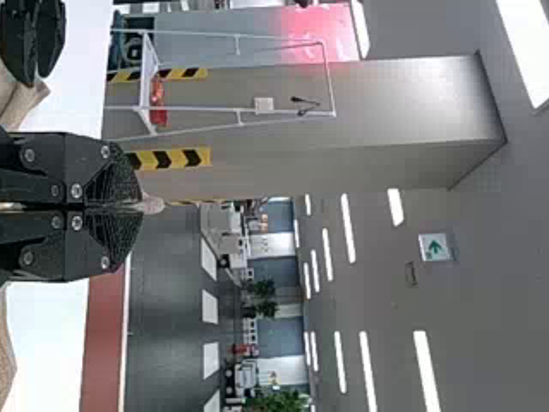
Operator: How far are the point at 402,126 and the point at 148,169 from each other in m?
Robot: 1.6
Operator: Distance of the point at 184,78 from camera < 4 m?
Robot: Yes
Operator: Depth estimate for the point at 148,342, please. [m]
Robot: 3.4
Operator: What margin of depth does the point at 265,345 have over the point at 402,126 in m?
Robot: 9.0
